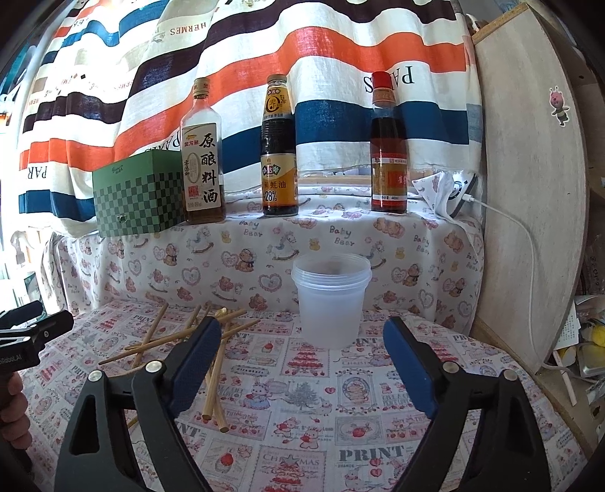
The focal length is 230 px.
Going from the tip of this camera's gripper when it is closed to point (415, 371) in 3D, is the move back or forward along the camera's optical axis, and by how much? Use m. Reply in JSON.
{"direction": "back", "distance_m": 0.057}

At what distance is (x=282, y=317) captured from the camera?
0.356 m

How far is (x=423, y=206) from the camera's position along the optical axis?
40.6 centimetres

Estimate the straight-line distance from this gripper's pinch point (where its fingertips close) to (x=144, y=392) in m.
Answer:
0.094

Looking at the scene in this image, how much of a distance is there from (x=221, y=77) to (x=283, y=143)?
0.631ft

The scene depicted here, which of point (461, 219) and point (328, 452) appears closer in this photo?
point (328, 452)

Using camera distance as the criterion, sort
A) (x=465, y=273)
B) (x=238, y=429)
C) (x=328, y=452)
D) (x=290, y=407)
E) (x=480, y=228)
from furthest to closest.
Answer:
(x=465, y=273) > (x=480, y=228) > (x=290, y=407) > (x=238, y=429) > (x=328, y=452)

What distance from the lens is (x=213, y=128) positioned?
0.310 metres

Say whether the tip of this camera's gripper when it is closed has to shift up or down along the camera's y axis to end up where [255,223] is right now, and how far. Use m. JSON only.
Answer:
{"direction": "up", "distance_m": 0.084}

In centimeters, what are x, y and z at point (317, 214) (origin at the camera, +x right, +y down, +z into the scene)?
(2.3, -6.5, 36.9)

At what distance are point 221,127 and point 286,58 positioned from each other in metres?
0.163

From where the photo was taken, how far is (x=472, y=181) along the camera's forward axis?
0.304 meters

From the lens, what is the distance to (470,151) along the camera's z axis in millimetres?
283

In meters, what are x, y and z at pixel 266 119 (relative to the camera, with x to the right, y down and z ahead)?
(-0.058, -0.215, 0.321)

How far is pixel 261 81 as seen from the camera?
32.3cm

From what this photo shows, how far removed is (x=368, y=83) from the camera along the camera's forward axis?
12.92 inches

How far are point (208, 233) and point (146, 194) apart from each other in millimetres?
126

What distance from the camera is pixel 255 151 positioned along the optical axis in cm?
37.5

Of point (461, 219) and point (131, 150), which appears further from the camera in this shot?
point (131, 150)

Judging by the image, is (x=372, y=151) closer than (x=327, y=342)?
No

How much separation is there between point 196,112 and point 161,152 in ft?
0.290

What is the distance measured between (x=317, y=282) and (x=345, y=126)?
23.4cm

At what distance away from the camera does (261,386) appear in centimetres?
21.4

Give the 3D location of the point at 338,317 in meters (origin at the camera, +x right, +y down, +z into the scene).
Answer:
(0.042, 0.072, 0.259)

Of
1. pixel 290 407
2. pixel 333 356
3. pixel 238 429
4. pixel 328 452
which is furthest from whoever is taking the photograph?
pixel 333 356

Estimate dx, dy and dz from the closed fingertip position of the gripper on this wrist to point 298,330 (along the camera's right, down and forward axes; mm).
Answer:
(-7, 71, 190)

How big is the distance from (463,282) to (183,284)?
1.617 ft
